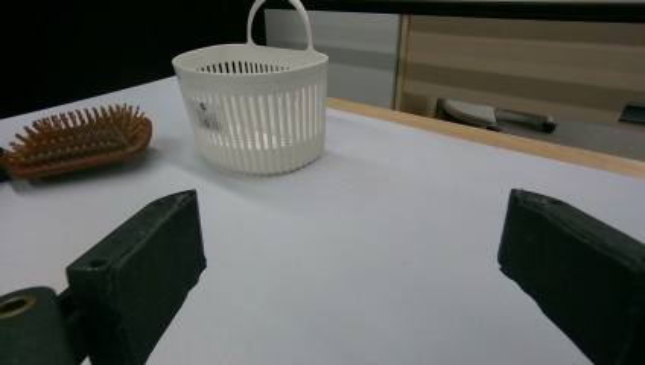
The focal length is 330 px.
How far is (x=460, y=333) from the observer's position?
0.583 feet

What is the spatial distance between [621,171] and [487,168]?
16.1 centimetres

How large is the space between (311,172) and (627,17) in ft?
3.03

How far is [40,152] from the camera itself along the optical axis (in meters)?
0.33

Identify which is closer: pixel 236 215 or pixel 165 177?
pixel 236 215

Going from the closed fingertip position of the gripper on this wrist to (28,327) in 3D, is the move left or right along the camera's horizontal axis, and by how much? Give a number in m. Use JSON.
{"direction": "left", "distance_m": 0.053}

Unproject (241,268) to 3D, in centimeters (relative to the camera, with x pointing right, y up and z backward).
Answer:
(-5.4, -5.8, -22.2)

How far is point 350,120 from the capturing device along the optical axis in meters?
0.45

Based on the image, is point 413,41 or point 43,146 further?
point 413,41

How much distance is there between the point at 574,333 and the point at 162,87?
2.193 feet

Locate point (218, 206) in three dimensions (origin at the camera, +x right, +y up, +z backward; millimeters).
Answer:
(-89, -20, -284)

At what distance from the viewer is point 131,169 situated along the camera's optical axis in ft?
1.12

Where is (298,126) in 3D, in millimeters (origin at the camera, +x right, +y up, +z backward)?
(-21, 52, -308)

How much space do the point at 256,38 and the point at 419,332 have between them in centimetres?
159.5

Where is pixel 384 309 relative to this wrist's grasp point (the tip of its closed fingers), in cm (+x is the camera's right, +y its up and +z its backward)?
(2.7, -6.7, -7.9)

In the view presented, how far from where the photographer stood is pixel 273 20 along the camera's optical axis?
1.67 metres

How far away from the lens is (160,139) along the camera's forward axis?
40.6 centimetres

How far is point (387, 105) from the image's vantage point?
5.085 feet

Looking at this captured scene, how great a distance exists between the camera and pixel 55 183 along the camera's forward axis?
0.32 m

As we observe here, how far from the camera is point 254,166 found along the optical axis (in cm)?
31.5

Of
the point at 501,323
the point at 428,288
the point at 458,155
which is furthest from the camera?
the point at 458,155

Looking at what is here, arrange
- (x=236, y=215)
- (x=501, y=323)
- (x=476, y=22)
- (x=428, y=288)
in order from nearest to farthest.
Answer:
1. (x=501, y=323)
2. (x=428, y=288)
3. (x=236, y=215)
4. (x=476, y=22)

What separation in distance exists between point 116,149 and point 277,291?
25.1 cm

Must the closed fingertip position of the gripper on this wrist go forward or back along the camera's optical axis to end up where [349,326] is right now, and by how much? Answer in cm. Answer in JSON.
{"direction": "forward", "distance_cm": 7.1}

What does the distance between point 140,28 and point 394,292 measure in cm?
156.0

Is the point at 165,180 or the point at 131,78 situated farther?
the point at 131,78

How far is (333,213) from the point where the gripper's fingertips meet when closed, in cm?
16.1
